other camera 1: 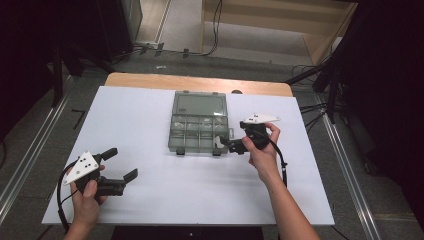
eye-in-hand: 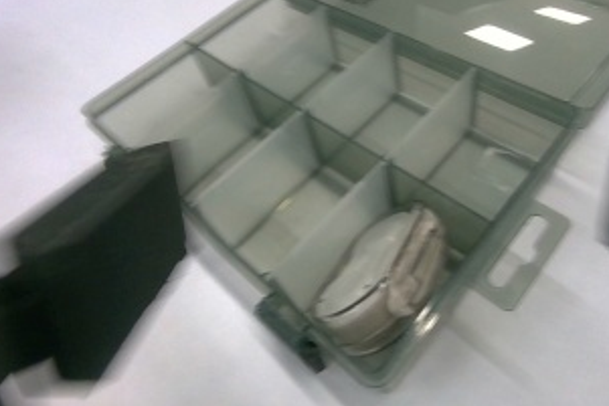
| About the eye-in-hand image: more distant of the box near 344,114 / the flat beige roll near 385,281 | The box. |
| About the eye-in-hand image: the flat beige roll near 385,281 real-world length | 5.7cm. |
